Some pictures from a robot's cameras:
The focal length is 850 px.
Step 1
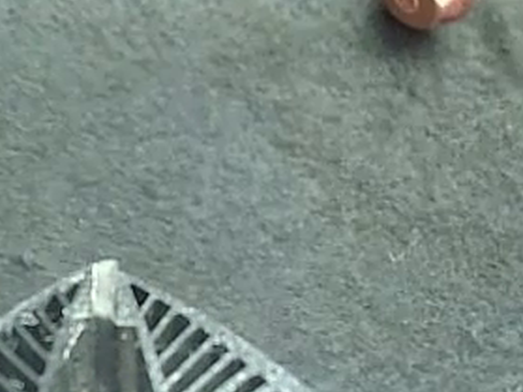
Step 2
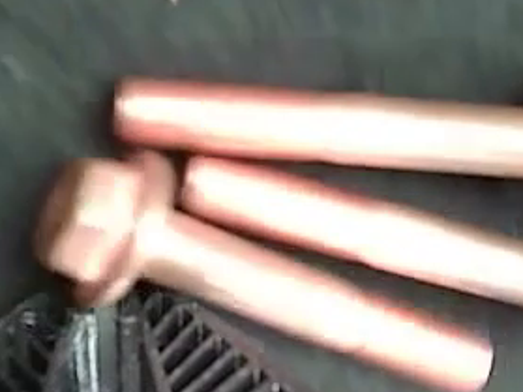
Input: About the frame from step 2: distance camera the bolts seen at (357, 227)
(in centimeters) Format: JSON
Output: {"estimate_cm": 14.1}
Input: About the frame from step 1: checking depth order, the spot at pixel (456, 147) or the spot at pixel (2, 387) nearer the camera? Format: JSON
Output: {"estimate": "spot at pixel (2, 387)"}
